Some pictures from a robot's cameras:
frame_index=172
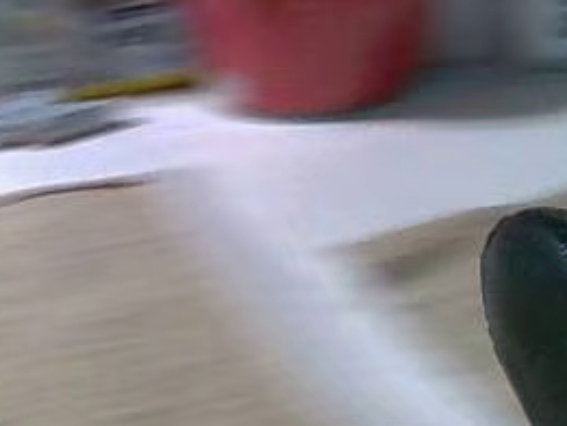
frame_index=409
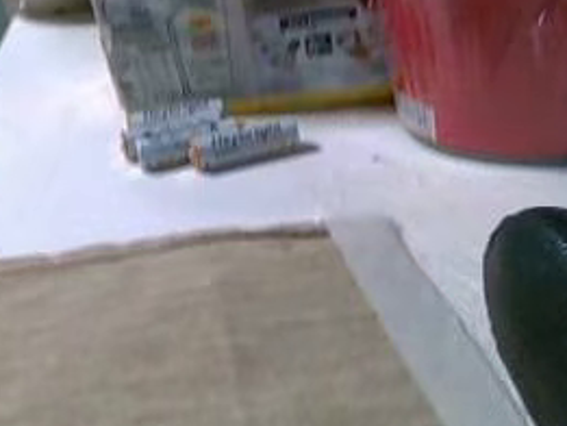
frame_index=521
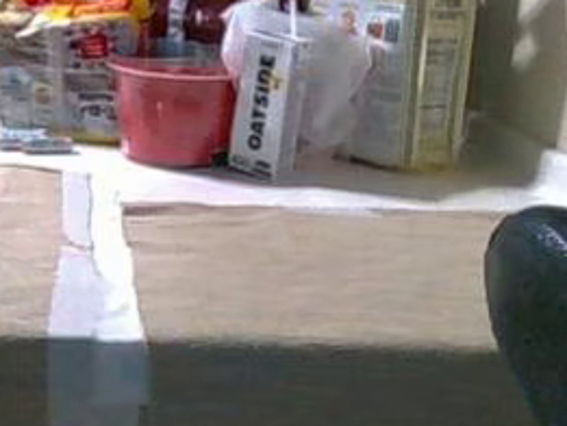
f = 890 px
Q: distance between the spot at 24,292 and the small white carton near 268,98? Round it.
0.33 m
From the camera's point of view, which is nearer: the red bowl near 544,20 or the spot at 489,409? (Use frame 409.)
the spot at 489,409
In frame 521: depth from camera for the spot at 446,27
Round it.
0.75 m
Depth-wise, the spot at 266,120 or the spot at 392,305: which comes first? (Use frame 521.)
the spot at 392,305
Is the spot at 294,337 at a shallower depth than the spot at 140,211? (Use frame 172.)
yep
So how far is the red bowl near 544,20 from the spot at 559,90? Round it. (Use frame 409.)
0.03 m
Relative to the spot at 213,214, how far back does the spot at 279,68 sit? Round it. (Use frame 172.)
0.07 m
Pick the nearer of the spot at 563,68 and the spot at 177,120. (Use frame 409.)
the spot at 563,68
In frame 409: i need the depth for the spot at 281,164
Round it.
0.36 m
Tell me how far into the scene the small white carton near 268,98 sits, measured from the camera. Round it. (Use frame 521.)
0.72 m
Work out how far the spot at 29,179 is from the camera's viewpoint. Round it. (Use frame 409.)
0.37 m
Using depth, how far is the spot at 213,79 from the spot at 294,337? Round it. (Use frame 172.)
0.20 m
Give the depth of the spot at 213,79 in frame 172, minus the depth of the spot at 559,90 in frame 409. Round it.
0.09 m
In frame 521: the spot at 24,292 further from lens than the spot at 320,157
nope
